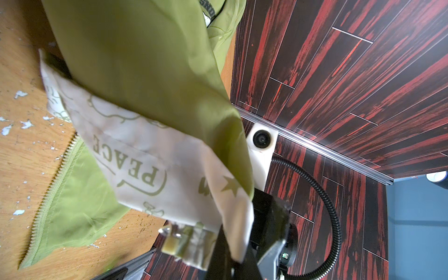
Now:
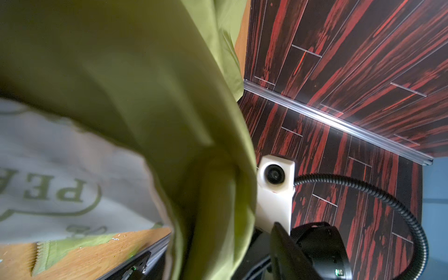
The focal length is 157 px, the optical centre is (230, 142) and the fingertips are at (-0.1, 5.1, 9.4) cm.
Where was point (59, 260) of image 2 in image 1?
[44, 257]
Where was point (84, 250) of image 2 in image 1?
[66, 252]
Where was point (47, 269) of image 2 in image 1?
[32, 265]
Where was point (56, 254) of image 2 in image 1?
[45, 248]
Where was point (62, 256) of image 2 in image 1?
[48, 253]
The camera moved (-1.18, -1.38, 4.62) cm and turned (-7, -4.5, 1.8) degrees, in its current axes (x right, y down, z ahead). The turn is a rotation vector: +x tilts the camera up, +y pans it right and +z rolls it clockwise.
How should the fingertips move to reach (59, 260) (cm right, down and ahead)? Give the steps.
In image 1: (44, 257)
Lens distortion: small
Corrected for the turn = (44, 257) rotated by (7, 4.5, -1.8) degrees = (86, 227)
Shift in y = 227 - 260 = -33 px
Pixels from centre = 227 - 142 = 85 px
Depth = (focal length * move down - pixels from centre * move ahead) / shift = (157 * (-1.38) - 85 * 4.62) / (-33) = (-216.66 - 392.7) / (-33) = -609.36 / (-33) = 18.5 cm
Right of the camera ~ -20.3 cm
Down from the camera ~ 12.9 cm
Offset = (right, down, depth) - fingertips = (-20.3, 12.9, 18.5) - (-0.1, 5.1, 9.4) = (-20.2, 7.8, 9.1) cm
Is that point where the fingertips would close? no
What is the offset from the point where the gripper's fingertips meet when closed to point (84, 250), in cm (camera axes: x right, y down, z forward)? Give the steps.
In image 1: (66, 252)
Lens distortion: small
Corrected for the turn = (66, 252) rotated by (7, 4.5, -1.8) degrees = (103, 223)
Shift in y = 223 - 250 = -27 px
Pixels from centre = 223 - 142 = 81 px
Depth = (focal length * move down - pixels from centre * move ahead) / shift = (157 * (-1.38) - 81 * 4.62) / (-27) = (-216.66 - 374.22) / (-27) = -590.88 / (-27) = 21.9 cm
Right of the camera ~ -20.5 cm
Down from the camera ~ 14.1 cm
Offset = (right, down, depth) - fingertips = (-20.5, 14.1, 21.9) - (-0.1, 5.1, 9.4) = (-20.4, 9.0, 12.5) cm
Is that point where the fingertips would close? no
